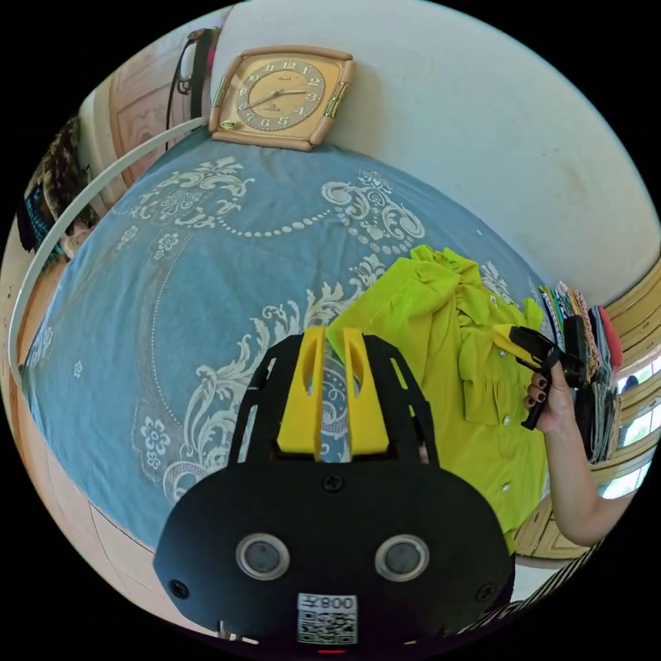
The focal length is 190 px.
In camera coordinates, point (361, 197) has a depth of 362 mm.
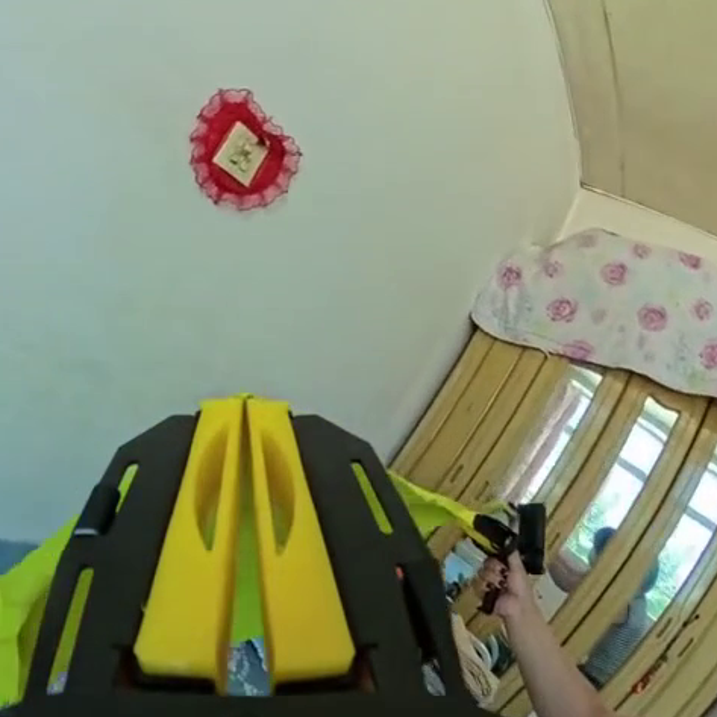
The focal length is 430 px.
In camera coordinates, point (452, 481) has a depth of 1851 mm.
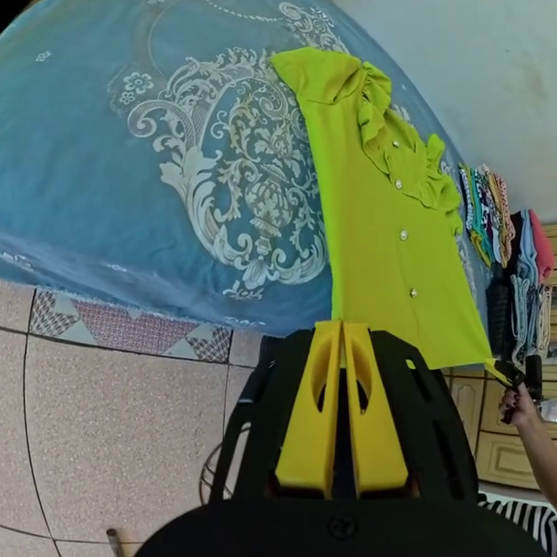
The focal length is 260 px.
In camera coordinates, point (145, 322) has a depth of 719 mm.
